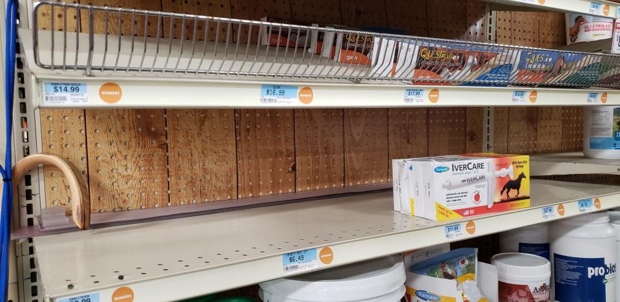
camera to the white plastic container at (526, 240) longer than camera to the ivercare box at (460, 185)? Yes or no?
yes

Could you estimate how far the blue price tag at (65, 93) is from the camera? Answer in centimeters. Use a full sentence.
Seen from the camera, the blue price tag at (65, 93) lies at a depth of 71.7 centimeters.

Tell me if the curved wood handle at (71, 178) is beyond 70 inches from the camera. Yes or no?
no

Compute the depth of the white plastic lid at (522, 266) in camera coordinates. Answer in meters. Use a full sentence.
The depth of the white plastic lid at (522, 266) is 1.200 meters.

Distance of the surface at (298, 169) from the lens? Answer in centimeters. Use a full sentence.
Measured from the camera, the surface at (298, 169) is 126.4 centimeters away.

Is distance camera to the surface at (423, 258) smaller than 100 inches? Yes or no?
yes

